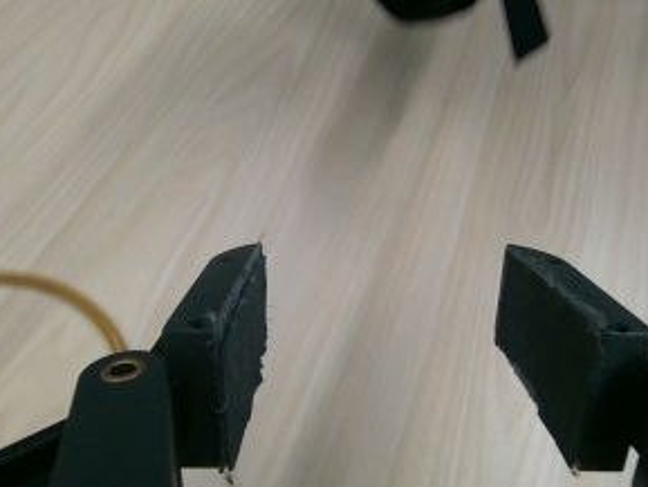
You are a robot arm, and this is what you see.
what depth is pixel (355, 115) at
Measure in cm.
27.5 cm
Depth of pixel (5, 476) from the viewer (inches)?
2.5 in
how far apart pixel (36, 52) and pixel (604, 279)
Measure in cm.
35.4 cm
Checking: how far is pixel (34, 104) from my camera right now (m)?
0.291 m
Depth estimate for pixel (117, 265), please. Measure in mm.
230 mm
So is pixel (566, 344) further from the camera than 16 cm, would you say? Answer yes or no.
No
